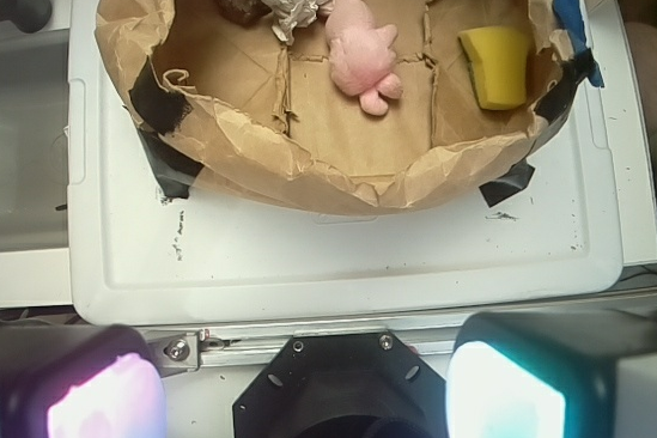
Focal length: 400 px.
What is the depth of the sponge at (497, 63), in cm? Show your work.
Actual size ≈ 5.9 cm
Edges: (493, 26), (503, 110)
Size in pixels = sqrt((503 - 493)^2 + (110 - 26)^2) = 85 px
Depth = focal length * actual size / size in pixels = 400 * 5.9 / 85 = 27.8 cm
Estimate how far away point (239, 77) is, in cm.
29.7
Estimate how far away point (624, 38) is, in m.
0.293
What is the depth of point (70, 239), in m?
0.295
